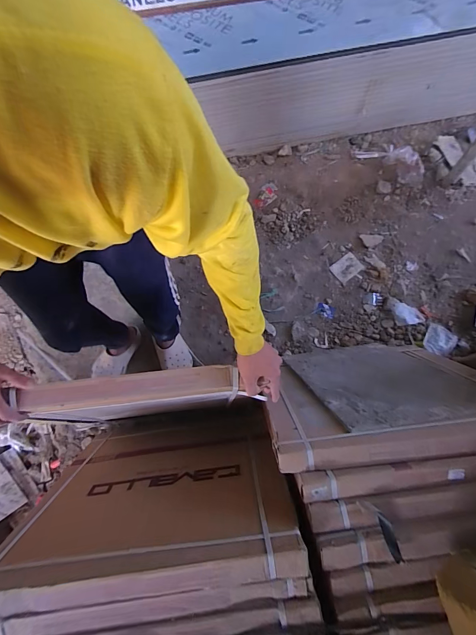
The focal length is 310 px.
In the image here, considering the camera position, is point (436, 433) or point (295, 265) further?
point (295, 265)

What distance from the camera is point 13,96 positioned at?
12.5 centimetres

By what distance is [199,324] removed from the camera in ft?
4.143

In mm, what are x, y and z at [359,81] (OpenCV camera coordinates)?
(457, -890, 1249)

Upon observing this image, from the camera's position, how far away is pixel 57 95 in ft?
0.421

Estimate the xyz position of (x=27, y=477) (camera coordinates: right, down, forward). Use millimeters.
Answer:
(-861, 657, 1221)

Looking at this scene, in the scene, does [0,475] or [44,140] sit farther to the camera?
[0,475]

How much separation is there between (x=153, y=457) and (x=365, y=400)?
605 mm

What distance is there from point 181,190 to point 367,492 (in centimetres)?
62.2

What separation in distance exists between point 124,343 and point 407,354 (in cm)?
97.8

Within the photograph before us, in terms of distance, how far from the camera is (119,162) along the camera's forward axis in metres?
0.161

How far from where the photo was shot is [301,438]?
64.0cm

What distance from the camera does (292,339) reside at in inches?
48.53

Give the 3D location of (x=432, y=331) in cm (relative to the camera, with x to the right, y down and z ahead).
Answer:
(75.7, 6.4, 124.3)

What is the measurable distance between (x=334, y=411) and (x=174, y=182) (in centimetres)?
66.8

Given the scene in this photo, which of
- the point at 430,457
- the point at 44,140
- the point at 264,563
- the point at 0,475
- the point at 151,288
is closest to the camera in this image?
the point at 44,140

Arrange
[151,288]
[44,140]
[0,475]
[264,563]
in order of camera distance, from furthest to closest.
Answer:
[0,475]
[151,288]
[264,563]
[44,140]

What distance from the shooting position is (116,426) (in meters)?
1.120

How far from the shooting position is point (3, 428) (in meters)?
1.257

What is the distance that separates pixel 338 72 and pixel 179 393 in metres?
1.289

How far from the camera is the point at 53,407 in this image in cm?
55.6

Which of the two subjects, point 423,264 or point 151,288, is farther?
point 423,264

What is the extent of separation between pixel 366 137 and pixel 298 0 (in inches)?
22.58
